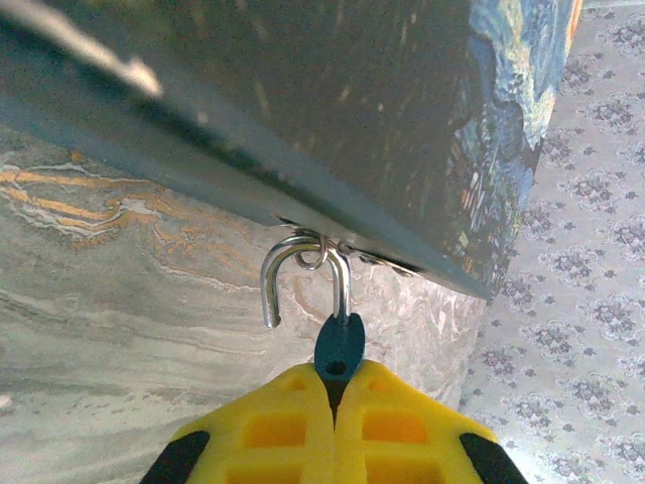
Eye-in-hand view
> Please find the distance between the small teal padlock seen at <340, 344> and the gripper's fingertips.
Something like 12 mm.
